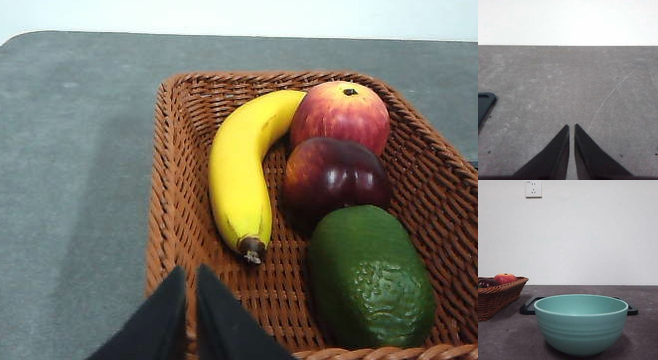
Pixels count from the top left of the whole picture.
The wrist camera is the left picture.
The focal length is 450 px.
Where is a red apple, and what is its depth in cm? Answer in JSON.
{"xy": [343, 114], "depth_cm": 31.4}
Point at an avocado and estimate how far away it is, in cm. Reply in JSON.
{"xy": [372, 277], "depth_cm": 20.8}
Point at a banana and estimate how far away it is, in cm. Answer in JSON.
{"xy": [242, 171], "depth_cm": 29.1}
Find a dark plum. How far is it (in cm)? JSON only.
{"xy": [333, 175], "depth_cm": 26.9}
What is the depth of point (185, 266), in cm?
22.0
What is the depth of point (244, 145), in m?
0.317
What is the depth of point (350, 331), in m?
0.209
